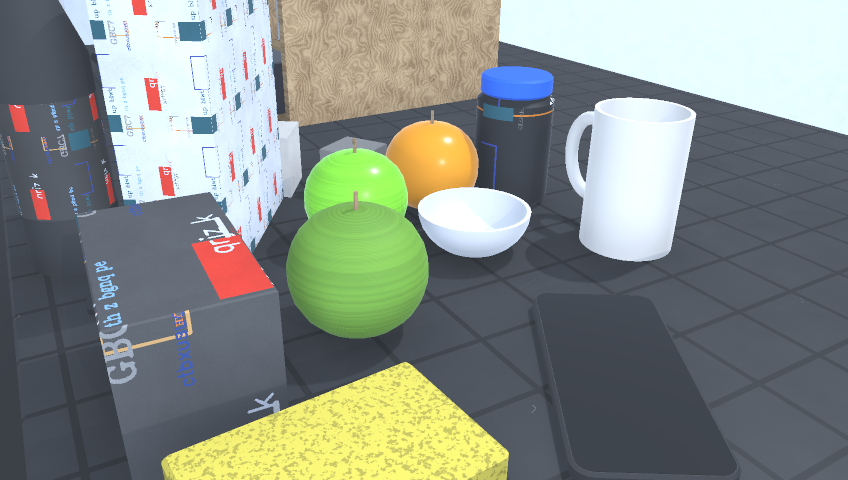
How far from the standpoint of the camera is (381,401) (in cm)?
29.2

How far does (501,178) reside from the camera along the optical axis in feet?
1.815

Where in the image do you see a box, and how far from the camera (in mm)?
[181, 325], 271 mm

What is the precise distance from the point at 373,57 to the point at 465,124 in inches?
5.14

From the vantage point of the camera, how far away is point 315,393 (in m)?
0.351

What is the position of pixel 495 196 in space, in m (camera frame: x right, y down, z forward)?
(0.054, -0.033, 0.522)

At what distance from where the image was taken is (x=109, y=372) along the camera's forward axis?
26.4 centimetres

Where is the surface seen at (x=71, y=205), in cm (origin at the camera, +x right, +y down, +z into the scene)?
(-22.4, -2.2, 43.8)

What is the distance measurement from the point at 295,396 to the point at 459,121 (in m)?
0.511

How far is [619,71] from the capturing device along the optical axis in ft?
11.287

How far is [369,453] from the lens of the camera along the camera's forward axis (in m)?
0.264

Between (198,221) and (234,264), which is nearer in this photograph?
(234,264)

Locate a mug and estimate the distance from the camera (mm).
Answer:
(631, 175), 462 mm

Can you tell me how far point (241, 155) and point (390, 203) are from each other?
0.339 feet

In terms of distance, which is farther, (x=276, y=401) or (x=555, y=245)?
(x=555, y=245)

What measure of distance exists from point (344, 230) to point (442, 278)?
0.385ft

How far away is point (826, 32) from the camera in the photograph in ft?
10.217

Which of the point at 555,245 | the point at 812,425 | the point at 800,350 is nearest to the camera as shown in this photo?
the point at 812,425

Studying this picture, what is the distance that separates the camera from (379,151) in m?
0.581
